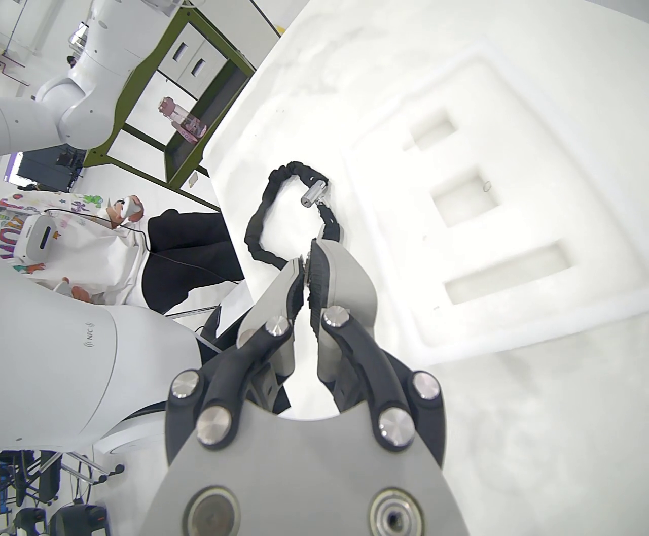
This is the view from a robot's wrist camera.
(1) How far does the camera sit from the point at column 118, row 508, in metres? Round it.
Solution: 1.74 m.
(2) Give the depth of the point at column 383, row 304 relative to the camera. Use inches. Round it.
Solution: 12 in.
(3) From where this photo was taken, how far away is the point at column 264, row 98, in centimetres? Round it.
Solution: 57 cm.
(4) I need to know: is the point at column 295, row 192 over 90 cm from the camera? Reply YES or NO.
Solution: NO.
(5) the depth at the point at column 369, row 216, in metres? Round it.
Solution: 0.28 m.
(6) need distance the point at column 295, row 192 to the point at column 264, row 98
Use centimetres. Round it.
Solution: 30 cm.
